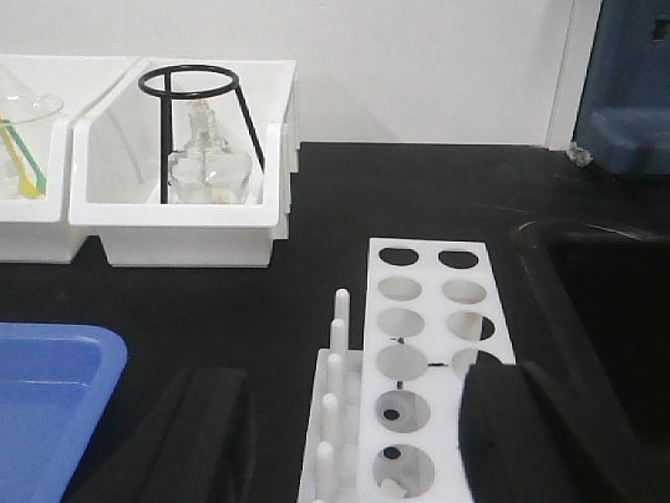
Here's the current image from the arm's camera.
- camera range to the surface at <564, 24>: 658 millimetres
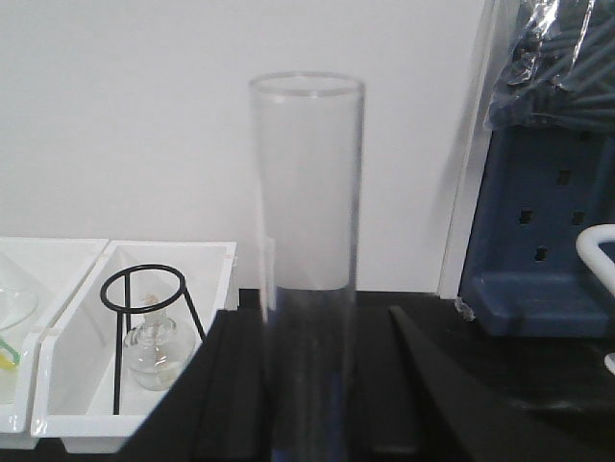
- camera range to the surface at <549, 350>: 608 millimetres
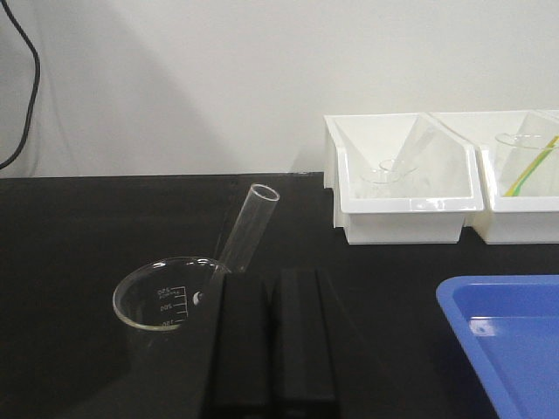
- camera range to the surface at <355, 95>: 718 millimetres
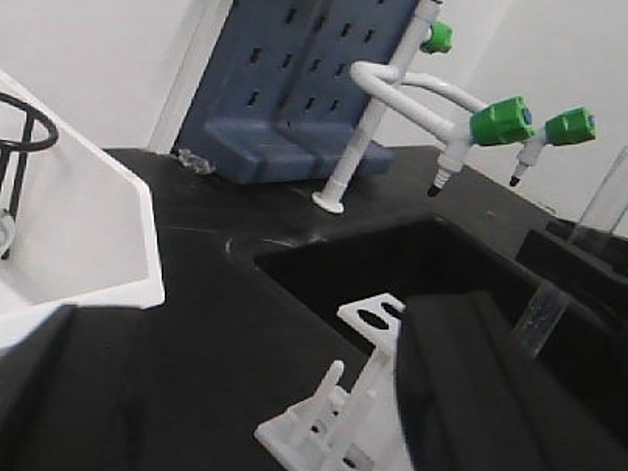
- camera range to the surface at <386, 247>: 1020 millimetres
